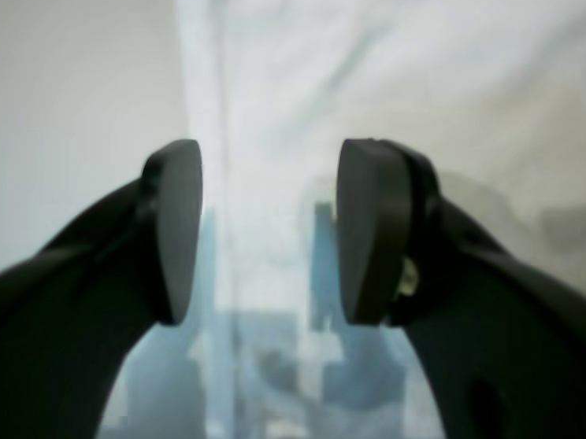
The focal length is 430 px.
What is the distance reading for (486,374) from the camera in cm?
7.3

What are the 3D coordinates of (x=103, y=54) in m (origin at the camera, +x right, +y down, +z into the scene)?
(-0.080, -0.069, 0.175)

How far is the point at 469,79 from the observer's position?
0.518ft

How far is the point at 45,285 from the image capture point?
0.064 m

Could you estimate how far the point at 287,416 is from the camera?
0.576ft

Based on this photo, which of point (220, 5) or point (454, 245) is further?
point (220, 5)

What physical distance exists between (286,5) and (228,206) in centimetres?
8.2

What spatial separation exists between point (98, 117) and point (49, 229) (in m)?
0.054

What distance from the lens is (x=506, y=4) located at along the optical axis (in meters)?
0.153

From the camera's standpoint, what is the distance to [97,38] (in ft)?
0.574

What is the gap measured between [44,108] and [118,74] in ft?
0.124

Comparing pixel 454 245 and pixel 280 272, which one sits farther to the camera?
pixel 280 272

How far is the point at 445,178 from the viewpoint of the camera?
6.37 inches

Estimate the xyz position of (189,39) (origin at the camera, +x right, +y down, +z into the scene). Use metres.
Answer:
(-0.042, -0.073, 0.170)

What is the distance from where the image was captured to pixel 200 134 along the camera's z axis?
0.173 metres

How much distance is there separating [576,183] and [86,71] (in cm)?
19.8

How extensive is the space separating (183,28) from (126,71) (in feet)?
0.099

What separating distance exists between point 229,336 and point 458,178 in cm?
11.0

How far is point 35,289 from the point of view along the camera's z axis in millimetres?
63

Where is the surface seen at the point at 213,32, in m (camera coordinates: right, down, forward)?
(-0.032, -0.075, 0.168)
